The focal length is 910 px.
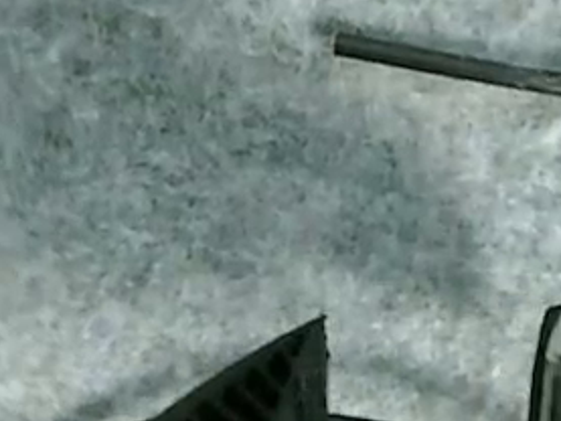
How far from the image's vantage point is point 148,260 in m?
0.140

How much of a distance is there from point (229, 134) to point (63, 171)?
0.025 meters

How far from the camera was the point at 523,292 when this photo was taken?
0.134 meters

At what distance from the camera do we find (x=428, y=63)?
129 mm

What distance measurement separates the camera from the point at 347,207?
0.136 metres

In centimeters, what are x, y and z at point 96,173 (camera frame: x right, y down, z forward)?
(-2.7, -0.6, 13.9)

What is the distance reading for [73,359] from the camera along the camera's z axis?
14.4cm

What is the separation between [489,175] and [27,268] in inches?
2.78

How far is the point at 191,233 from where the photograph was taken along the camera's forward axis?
0.139m

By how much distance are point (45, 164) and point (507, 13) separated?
0.071 metres

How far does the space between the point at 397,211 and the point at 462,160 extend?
12 millimetres

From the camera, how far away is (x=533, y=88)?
12.8 centimetres

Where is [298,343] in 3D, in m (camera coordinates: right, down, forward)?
(0.002, 0.017, 0.120)

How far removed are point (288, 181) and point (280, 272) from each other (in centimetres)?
1.4

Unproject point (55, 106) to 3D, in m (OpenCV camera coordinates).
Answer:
(-0.033, -0.015, 0.138)

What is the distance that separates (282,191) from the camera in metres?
0.136

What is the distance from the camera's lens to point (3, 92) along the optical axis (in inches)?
5.46

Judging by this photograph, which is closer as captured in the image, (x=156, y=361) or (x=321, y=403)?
(x=321, y=403)

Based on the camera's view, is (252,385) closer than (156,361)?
Yes

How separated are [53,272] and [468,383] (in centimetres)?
6.5
